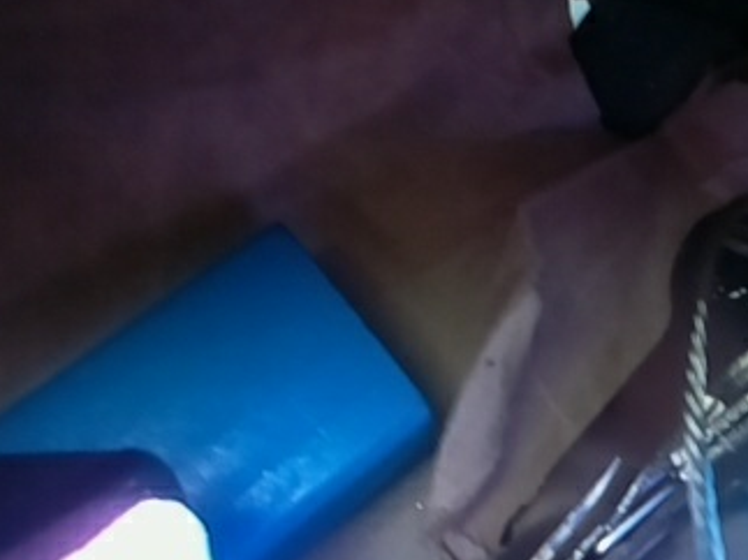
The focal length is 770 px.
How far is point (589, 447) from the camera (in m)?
0.084
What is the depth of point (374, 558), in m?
0.082
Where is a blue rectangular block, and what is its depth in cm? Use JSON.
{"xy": [253, 378], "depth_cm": 7.9}
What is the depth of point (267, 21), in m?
0.090
